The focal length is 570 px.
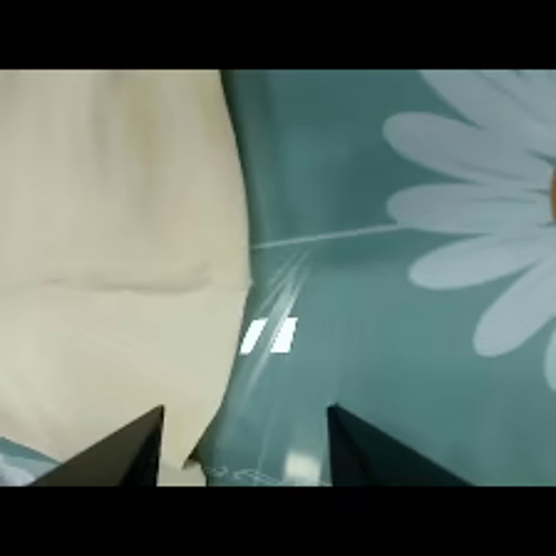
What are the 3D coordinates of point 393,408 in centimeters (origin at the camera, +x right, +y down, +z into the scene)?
(5.9, 3.9, 22.3)

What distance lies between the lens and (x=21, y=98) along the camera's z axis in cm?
21.9

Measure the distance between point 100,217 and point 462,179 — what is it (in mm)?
146

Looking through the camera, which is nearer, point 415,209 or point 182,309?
point 415,209

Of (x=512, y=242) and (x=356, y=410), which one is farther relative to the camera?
(x=356, y=410)

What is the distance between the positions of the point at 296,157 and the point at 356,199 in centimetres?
2.3

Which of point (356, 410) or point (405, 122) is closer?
point (405, 122)

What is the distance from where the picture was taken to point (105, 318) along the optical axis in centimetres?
27.9

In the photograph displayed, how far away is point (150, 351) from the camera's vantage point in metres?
0.275

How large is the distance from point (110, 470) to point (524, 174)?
132 mm

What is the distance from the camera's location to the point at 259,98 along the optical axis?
6.89 inches

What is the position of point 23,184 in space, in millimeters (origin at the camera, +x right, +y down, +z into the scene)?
(-96, -55, 251)

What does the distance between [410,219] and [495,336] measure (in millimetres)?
48

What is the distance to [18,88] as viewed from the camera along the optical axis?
0.711 feet

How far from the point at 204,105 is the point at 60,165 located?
79 millimetres

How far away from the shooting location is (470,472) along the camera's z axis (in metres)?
0.225

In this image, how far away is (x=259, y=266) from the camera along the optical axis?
21.6 cm

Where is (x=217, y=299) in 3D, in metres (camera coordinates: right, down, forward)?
(-0.010, -0.004, 0.235)

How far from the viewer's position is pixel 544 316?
173 mm

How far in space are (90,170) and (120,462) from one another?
0.420 feet

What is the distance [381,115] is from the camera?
0.527 ft
